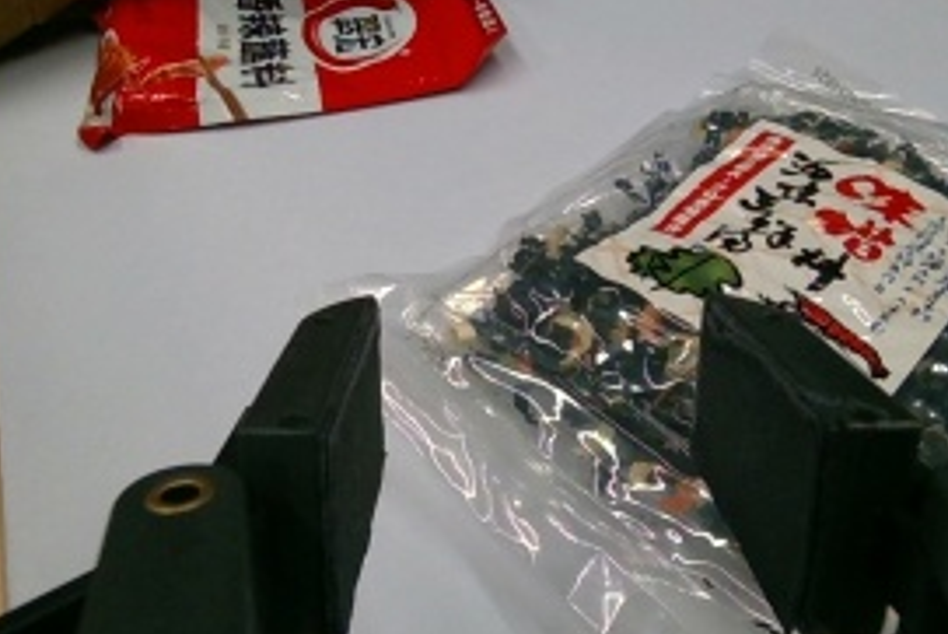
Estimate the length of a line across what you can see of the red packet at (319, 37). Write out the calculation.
Real size ≈ 20.4 cm
Opposite edges: (96, 76), (492, 7)
Size in pixels = √((492 − 96)² + (76 − 7)²) = 402 px
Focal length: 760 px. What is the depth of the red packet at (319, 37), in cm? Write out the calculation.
Depth = focal length × real size / size in pixels = 760 × 20.4 / 402 = 38.6 cm
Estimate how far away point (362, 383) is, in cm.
8.7
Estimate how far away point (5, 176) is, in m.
0.349
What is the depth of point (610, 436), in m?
0.210
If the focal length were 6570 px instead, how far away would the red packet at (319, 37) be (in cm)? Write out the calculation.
Depth = focal length × real size / size in pixels = 6570 × 20.4 / 402 = 333.4 cm
